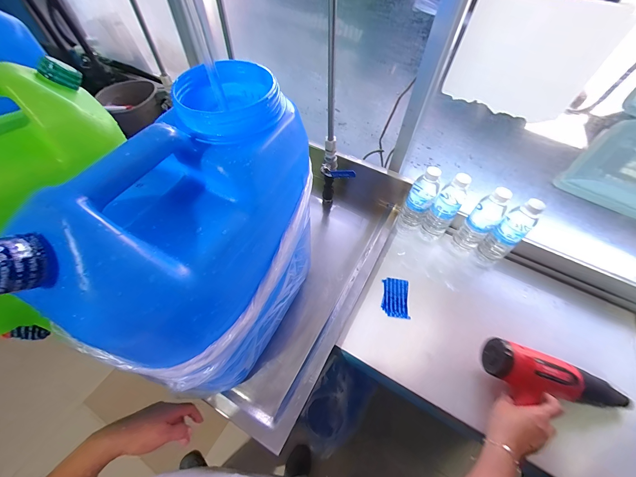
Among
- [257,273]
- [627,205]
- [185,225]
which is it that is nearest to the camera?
[185,225]

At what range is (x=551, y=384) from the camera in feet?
1.593

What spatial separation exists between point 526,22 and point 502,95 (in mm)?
106

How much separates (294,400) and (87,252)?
427 mm

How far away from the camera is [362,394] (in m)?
0.973

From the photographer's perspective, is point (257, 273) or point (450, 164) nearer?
point (257, 273)

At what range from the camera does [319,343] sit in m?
0.549

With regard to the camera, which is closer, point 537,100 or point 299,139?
point 299,139

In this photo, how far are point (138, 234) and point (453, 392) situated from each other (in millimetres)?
580

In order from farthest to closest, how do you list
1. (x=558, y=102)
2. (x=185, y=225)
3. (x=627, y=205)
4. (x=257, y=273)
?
1. (x=627, y=205)
2. (x=558, y=102)
3. (x=257, y=273)
4. (x=185, y=225)

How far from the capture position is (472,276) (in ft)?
2.273

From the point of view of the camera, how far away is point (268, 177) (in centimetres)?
29.8

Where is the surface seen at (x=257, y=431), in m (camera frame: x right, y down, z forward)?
(-0.103, 0.331, 0.468)

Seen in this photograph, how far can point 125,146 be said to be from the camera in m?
0.230

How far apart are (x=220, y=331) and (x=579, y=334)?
2.482ft

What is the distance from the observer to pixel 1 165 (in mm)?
322

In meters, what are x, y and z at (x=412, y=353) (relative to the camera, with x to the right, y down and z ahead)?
(0.197, 0.241, 0.570)

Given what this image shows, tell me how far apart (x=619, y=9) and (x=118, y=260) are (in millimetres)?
666

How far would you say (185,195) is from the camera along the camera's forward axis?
0.287m

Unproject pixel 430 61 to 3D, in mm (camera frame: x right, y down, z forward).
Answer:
(206, -325, 501)

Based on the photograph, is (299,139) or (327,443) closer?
(299,139)

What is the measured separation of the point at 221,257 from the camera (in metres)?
0.270

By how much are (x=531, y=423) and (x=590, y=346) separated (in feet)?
1.003
